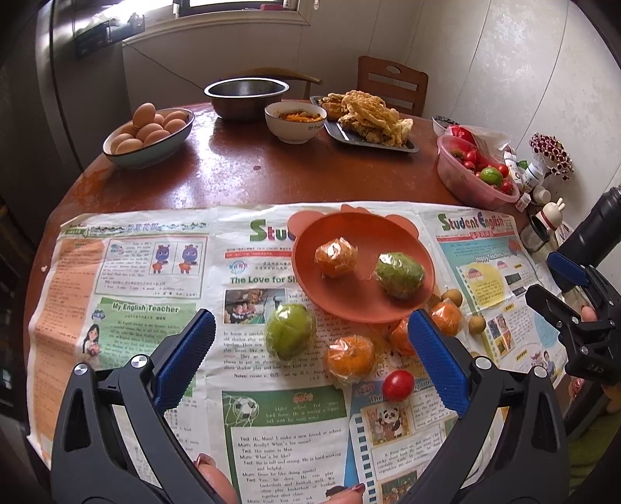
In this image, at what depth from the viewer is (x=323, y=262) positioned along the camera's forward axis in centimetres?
22.9

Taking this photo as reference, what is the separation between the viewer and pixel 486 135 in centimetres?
40.3

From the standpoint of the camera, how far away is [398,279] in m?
0.217

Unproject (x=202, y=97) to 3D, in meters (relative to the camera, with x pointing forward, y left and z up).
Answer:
(0.934, 0.539, 0.757)

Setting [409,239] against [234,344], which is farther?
[409,239]

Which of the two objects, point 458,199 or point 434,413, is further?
point 458,199

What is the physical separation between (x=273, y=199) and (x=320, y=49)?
1123mm

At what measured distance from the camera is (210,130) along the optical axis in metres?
0.421

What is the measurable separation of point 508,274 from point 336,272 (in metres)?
0.309

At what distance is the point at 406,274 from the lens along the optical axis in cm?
21.4

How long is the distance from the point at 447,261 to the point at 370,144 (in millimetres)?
261

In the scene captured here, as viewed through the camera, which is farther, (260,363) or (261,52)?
(261,52)

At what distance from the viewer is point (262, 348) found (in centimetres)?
19.5

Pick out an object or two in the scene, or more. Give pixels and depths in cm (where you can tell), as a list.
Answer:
- orange plate [342, 298]: 23.2 cm
- cherry tomato [397, 384]: 16.9 cm
- steel bowl [246, 95]
- white bowl [294, 120]
- wrapped green fruit [399, 274]: 21.7 cm

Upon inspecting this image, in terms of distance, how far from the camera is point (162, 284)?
21.4 cm

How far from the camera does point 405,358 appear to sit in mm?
204

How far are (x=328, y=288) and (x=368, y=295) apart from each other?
43mm

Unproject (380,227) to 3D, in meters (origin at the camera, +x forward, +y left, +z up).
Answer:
(0.281, -0.086, 0.025)
